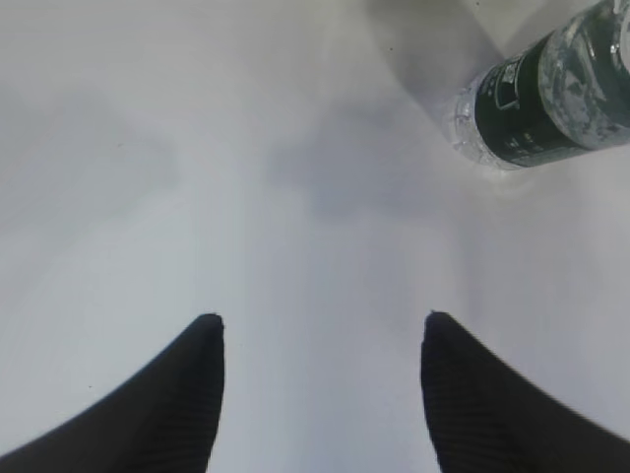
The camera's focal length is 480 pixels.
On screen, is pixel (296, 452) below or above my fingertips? Below
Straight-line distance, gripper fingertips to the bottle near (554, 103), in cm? Roughly 13.9 centimeters
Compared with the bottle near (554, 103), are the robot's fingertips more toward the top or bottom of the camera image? Bottom
